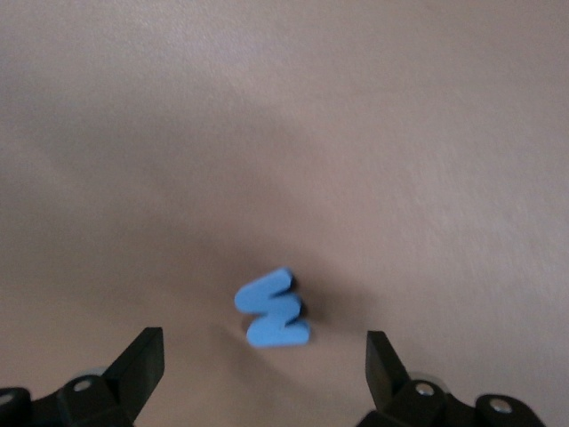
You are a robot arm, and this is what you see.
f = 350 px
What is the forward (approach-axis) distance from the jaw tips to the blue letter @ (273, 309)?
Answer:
11 mm
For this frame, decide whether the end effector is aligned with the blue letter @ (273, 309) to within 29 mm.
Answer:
Yes
